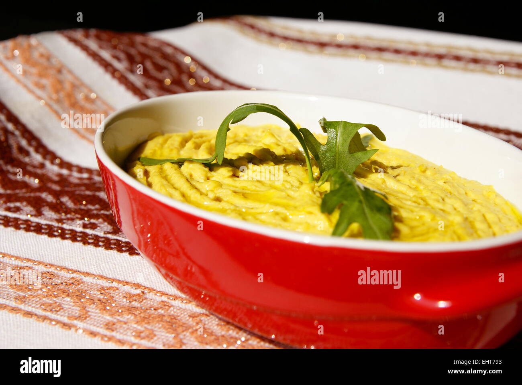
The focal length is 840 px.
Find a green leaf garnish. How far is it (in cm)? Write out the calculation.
Pixel: (328, 164)
Opposite edges: (224, 120), (391, 209)
Size in the image = sqrt((391 - 224)**2 + (209 - 120)**2) = 189 px
Actual size ~ 6.5 cm
Depth = focal length * actual size / size in the image = 840 * 6.5 / 189 = 28.9 cm
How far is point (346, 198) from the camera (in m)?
0.259
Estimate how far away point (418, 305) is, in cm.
24.1
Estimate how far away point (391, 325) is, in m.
0.249
